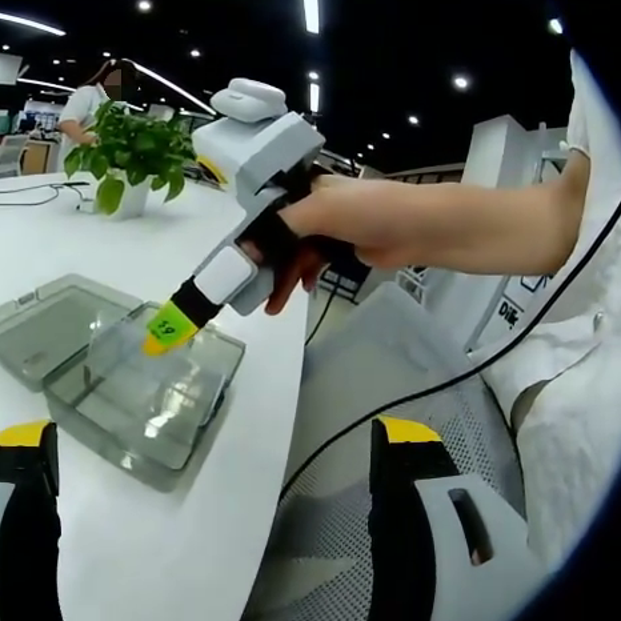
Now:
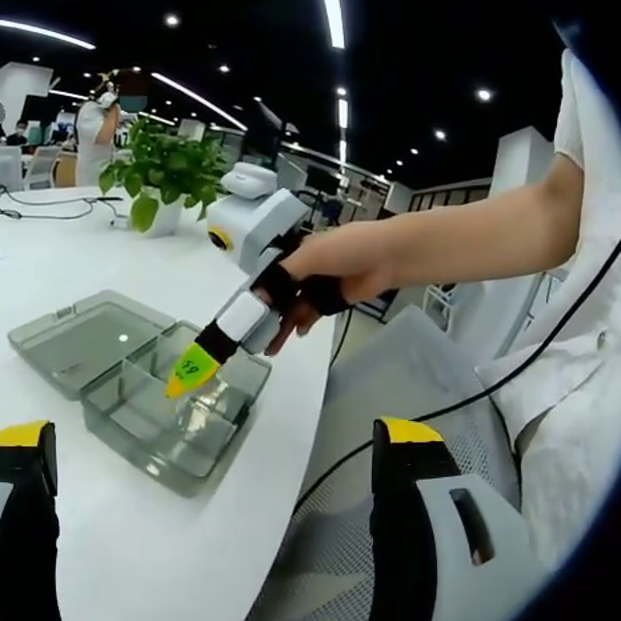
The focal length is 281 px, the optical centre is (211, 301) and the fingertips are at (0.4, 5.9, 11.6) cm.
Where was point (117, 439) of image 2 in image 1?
[86, 431]
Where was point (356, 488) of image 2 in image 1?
[343, 473]
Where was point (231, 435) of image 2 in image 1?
[206, 422]
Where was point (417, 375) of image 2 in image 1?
[397, 354]
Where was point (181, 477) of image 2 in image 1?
[157, 471]
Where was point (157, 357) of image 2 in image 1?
[124, 341]
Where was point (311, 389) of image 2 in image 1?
[288, 369]
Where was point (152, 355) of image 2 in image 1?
[118, 339]
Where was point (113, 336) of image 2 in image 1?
[81, 323]
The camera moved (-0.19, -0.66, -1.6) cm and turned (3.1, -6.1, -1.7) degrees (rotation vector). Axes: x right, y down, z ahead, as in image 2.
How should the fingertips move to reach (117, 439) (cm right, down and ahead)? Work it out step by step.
In image 1: (86, 431)
Lens distortion: too large to triangulate
Estimated depth ≈ 18.0 cm
Right of the camera ≈ -6.9 cm
Down from the camera ≈ 10.1 cm
From the fingertips = (right, down, depth) - fingertips = (-6.9, 10.1, 18.0) - (0.4, 5.9, 11.6) = (-7.3, 4.2, 6.4) cm
Would the fingertips close on that exact spot? no
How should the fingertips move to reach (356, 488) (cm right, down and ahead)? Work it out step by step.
In image 1: (343, 473)
Lens distortion: too large to triangulate
Estimated depth ≈ 17.0 cm
Right of the camera ≈ 11.9 cm
Down from the camera ≈ 15.4 cm
From the fingertips = (right, down, depth) - fingertips = (11.9, 15.4, 17.0) - (0.4, 5.9, 11.6) = (11.5, 9.5, 5.4) cm
Would the fingertips close on that exact spot? no
